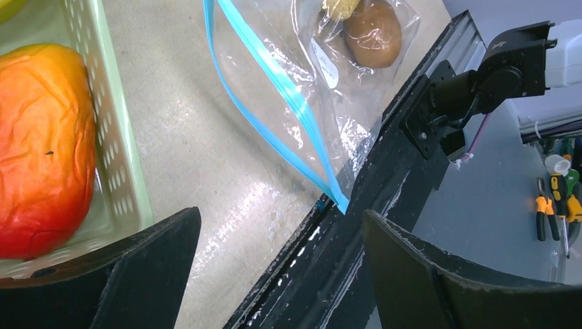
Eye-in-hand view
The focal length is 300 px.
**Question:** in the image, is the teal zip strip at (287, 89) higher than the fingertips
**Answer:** Yes.

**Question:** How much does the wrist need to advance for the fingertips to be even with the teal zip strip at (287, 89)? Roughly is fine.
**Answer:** Approx. 11 cm.

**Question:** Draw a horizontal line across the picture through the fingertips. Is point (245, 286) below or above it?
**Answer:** Below.

